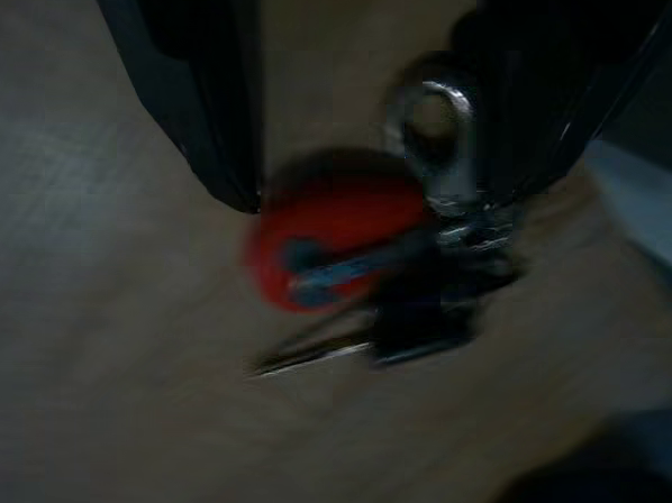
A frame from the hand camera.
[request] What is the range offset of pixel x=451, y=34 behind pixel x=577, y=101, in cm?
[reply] 2.5 cm.
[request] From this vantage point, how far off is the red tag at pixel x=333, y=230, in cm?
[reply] 10.9 cm.
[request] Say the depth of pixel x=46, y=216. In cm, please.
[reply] 10.8 cm.
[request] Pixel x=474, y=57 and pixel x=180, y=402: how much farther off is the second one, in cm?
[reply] 6.4 cm.
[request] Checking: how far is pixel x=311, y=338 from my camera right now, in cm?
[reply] 15.3 cm.
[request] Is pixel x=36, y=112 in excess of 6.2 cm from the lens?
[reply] Yes.
